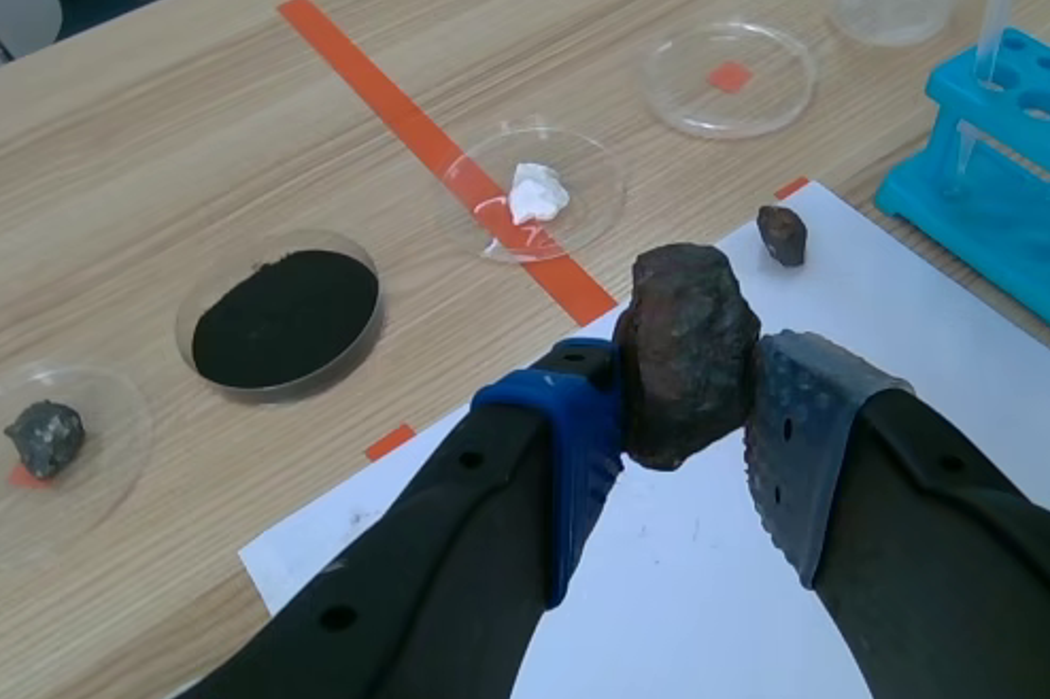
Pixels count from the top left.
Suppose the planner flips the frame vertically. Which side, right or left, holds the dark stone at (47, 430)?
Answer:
left
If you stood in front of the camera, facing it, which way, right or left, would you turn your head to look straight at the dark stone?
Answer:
right
